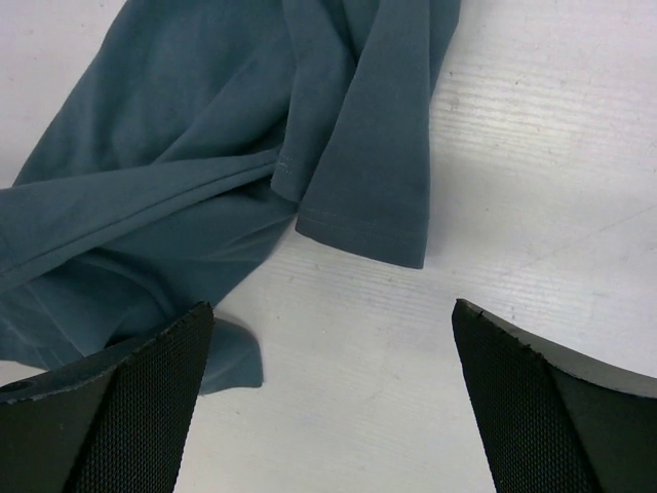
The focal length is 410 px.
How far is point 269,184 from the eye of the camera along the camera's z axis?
0.21 metres

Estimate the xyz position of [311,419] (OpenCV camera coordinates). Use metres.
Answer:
(-0.018, 0.122, 0.296)

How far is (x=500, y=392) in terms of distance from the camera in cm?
11.0

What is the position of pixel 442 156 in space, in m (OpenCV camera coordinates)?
(0.061, -0.055, 0.230)

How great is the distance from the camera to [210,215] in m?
0.21

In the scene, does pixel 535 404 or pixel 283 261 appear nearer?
pixel 535 404

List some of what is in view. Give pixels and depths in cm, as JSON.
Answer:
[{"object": "sleeve", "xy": [376, 195], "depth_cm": 20.2}]

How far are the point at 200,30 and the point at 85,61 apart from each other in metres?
0.10

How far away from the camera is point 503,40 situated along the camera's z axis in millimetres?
209

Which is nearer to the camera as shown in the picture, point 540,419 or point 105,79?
point 540,419

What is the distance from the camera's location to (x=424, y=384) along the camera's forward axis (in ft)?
0.87

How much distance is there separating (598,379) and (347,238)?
14.6 cm

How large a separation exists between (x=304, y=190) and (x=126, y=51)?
16.2 centimetres

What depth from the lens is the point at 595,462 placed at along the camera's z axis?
2.76 inches

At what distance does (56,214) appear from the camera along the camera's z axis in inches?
7.80

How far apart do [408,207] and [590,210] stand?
0.332 ft

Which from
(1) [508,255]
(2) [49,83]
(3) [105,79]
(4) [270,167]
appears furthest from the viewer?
(2) [49,83]

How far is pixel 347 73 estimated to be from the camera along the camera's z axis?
18.4 cm
